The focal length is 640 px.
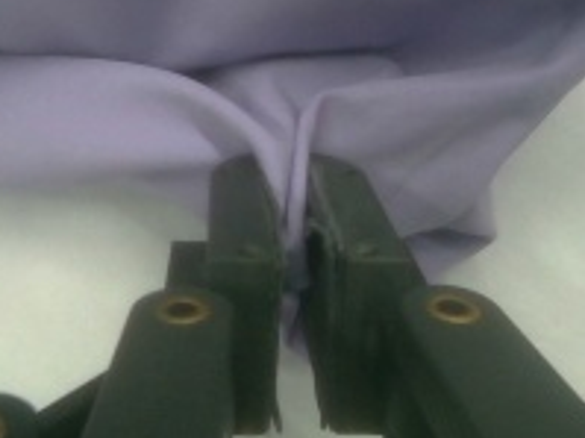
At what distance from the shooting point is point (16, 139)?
104 mm

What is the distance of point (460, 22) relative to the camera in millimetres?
95

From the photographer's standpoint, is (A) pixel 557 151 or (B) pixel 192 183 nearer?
(B) pixel 192 183

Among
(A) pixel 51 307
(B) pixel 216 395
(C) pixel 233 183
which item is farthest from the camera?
(A) pixel 51 307

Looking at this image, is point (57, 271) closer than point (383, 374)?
No

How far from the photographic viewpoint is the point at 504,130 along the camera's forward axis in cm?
9.8

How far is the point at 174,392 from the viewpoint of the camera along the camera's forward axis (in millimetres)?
58

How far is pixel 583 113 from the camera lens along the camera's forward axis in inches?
5.79

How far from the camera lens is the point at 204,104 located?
0.096m

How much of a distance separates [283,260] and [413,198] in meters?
0.030

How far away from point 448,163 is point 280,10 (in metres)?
0.034

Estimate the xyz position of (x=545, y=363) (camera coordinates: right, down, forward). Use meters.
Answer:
(0.023, 0.013, 0.063)

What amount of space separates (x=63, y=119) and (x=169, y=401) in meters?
0.061

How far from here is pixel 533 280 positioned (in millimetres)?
137

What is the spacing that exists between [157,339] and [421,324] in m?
0.027

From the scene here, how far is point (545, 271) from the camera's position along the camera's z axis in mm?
137

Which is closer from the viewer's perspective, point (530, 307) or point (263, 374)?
point (263, 374)

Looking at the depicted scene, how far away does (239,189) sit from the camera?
0.293ft

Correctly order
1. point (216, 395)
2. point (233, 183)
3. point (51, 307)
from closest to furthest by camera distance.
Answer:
point (216, 395) < point (233, 183) < point (51, 307)

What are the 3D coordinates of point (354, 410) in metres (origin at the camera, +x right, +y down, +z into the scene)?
(0.007, 0.023, 0.080)

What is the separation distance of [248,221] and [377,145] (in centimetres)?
2.6

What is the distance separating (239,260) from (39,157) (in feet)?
0.162

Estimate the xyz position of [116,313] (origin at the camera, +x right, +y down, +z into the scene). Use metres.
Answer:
(-0.037, 0.020, 0.133)
